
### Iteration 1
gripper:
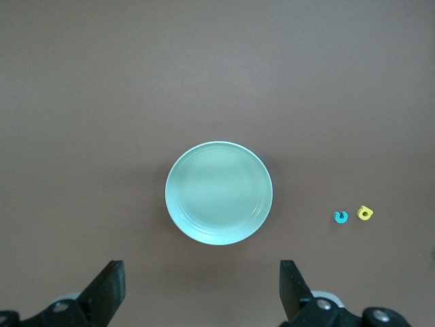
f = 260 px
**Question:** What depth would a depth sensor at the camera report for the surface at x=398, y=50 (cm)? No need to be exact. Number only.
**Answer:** 47


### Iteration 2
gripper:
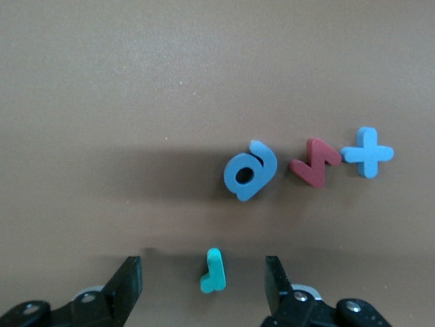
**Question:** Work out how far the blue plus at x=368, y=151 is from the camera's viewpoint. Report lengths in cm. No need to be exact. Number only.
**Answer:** 16

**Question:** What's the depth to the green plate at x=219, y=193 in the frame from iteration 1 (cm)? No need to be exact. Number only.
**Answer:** 51


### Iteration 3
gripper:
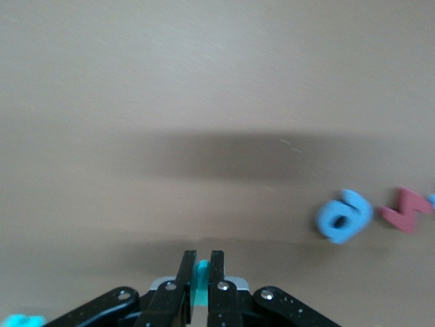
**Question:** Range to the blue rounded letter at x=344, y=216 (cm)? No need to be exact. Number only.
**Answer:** 17


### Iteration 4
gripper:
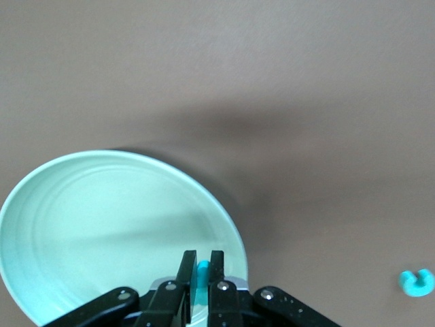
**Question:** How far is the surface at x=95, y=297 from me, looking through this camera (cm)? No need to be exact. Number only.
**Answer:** 24


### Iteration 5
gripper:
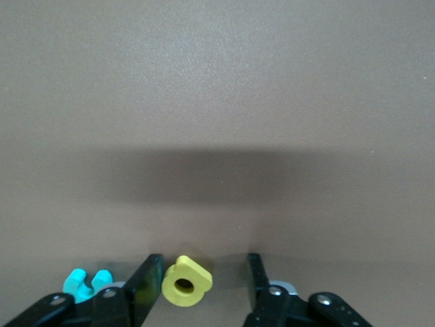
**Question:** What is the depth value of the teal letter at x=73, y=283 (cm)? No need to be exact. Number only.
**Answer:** 15

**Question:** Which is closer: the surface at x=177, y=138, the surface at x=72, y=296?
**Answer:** surface at x=72, y=296

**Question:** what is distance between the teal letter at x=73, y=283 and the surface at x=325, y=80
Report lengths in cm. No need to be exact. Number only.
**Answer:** 18

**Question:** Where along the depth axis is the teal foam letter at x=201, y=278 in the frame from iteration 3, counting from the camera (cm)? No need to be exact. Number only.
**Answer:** 15

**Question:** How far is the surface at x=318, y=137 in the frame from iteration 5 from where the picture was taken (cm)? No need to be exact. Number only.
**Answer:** 14

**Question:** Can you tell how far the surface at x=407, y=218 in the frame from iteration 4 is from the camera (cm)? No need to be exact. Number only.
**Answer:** 21

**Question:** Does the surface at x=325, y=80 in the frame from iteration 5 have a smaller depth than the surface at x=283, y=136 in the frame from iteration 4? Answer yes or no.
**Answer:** Yes.

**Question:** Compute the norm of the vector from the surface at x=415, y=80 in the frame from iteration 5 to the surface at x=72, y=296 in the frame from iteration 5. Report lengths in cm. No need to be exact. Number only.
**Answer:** 19

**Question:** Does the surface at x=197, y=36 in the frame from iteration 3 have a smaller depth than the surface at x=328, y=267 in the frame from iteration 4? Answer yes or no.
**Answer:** Yes.

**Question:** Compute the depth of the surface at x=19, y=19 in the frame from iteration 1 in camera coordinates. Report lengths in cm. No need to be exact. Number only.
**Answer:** 45

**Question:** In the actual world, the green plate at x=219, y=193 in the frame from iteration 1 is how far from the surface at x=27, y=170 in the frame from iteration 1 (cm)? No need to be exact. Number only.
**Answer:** 37

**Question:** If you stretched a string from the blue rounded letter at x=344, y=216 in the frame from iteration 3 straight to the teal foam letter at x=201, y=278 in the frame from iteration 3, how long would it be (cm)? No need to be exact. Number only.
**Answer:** 10

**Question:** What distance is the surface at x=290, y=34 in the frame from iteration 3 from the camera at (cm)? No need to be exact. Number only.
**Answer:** 15

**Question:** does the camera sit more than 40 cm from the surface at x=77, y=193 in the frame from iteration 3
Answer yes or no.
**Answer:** No.

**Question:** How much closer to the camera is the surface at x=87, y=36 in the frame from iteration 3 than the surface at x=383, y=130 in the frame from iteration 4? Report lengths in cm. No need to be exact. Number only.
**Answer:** 3

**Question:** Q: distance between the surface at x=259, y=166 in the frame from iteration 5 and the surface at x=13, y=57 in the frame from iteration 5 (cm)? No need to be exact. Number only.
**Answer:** 14

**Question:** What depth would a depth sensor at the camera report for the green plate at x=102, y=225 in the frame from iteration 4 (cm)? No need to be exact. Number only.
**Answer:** 22

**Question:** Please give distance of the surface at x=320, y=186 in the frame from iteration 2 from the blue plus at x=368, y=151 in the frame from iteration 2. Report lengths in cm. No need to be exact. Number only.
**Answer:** 3

